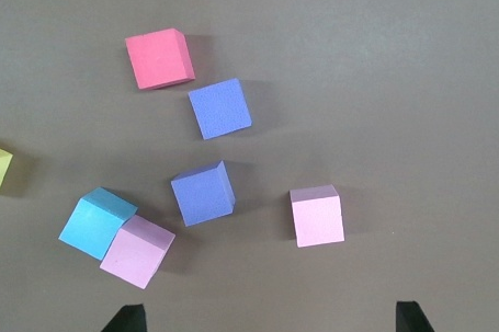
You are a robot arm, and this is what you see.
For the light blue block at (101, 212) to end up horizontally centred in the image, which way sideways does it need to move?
Right.
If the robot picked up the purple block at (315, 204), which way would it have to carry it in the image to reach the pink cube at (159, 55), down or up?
Up.
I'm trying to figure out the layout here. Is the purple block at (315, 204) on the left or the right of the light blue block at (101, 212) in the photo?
Right.
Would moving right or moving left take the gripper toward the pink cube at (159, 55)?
Left.
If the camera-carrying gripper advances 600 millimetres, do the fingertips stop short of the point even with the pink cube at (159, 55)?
No.
